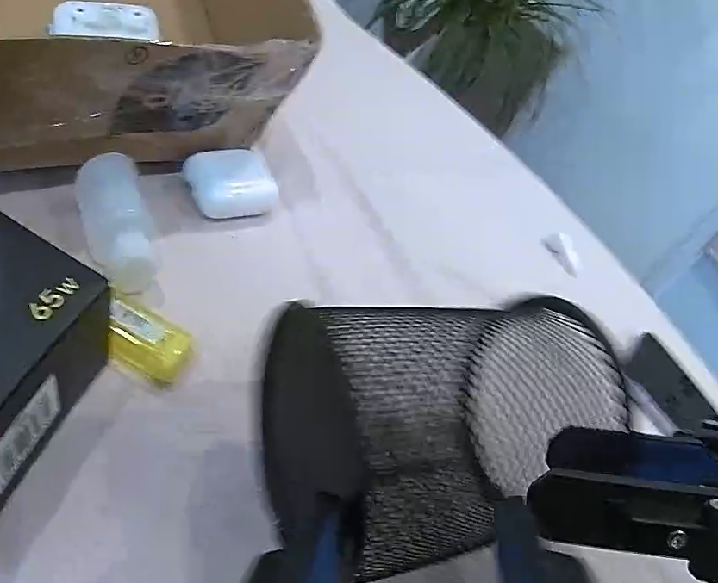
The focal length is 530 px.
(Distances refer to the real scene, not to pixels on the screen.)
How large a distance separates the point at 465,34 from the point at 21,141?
3.888ft

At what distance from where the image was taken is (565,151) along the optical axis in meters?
1.582

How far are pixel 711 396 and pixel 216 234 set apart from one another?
0.385 meters

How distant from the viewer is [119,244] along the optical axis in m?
0.206

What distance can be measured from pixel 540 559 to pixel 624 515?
0.049m

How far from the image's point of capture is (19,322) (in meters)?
0.137

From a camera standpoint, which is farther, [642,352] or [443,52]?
[443,52]

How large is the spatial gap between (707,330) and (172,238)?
1.707 metres

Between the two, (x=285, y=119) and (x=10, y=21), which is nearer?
(x=10, y=21)

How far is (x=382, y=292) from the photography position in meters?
0.339

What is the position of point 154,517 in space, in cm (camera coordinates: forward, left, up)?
(18.8, 8.3, -8.6)

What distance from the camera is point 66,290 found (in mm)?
152

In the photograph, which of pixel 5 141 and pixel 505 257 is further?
pixel 505 257

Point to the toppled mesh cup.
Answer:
(438, 426)

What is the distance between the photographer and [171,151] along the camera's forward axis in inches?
11.43

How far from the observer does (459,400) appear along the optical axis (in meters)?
0.144

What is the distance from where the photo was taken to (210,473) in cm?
21.1

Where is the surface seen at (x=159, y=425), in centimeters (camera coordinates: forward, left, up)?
(21.6, 8.8, -5.5)
